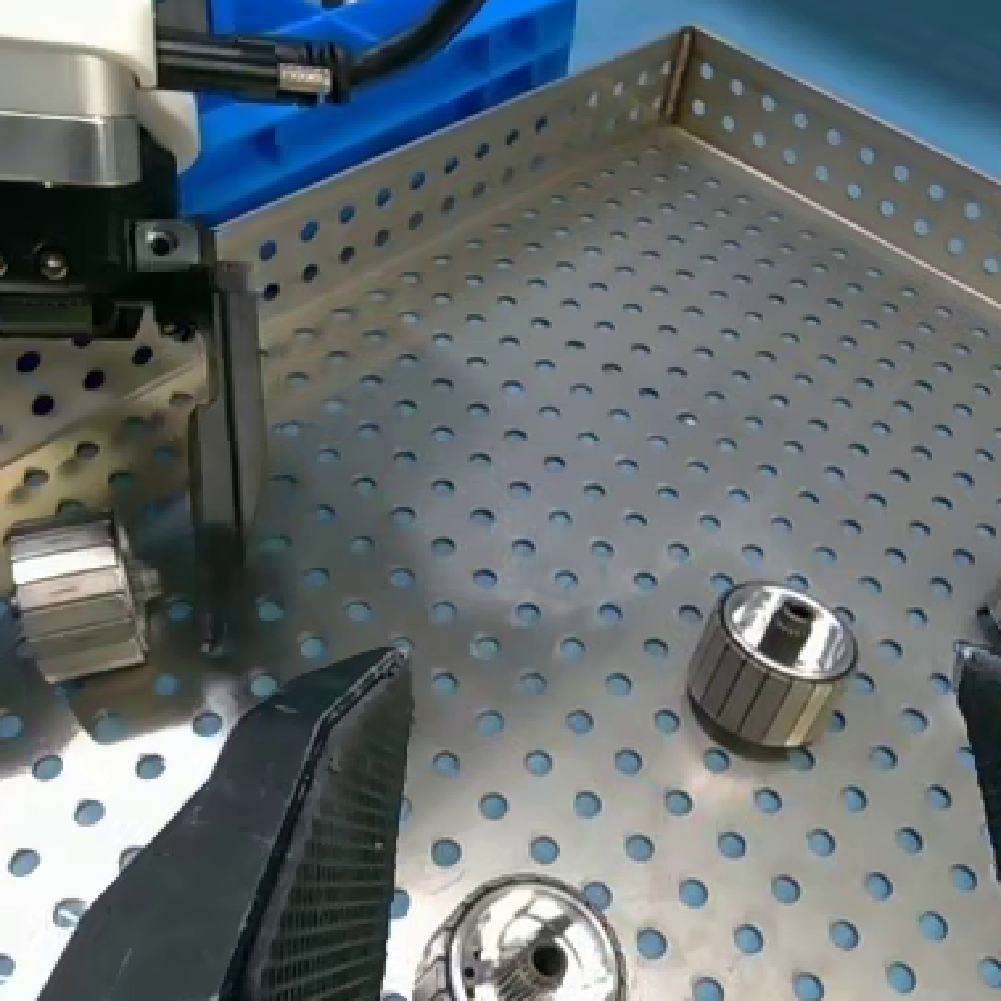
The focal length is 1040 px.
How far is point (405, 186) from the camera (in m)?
0.33
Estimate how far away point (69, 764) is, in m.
0.22
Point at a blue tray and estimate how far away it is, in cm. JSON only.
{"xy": [262, 151], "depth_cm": 29.4}
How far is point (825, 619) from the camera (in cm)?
24.9
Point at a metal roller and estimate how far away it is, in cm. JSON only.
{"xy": [772, 658], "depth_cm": 23.4}
